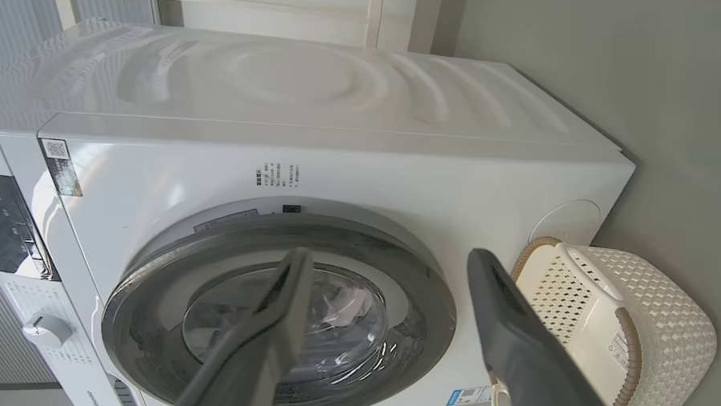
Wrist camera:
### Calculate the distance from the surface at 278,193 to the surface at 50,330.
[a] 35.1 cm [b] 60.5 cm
[a]

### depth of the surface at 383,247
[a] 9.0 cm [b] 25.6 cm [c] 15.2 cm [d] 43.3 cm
[d]

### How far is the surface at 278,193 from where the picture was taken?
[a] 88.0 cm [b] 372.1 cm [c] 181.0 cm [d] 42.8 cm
[d]

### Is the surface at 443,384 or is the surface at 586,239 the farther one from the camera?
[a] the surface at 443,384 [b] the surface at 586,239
[a]

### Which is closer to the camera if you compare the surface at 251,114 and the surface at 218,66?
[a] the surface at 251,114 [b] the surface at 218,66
[a]

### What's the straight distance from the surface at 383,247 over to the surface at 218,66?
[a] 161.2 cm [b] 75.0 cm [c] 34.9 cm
[c]

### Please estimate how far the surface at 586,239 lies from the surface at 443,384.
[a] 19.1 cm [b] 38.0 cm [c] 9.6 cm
[b]

